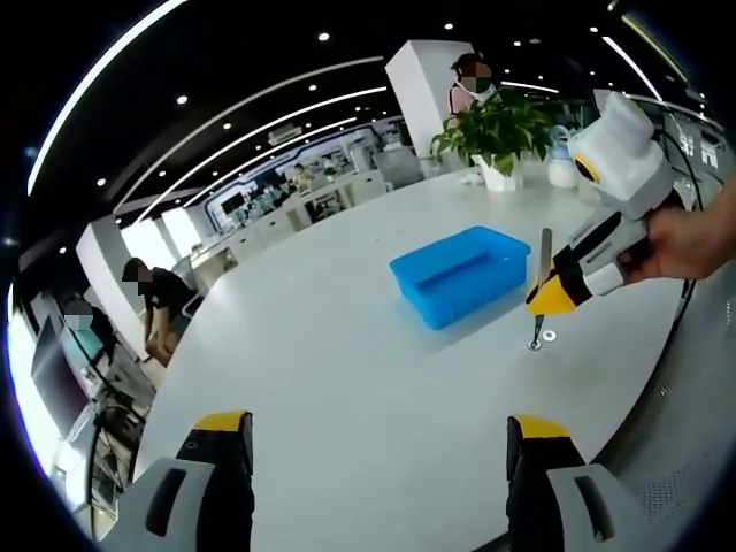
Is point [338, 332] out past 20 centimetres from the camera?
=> Yes.
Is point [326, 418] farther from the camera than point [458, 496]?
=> Yes.
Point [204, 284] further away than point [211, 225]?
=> No.
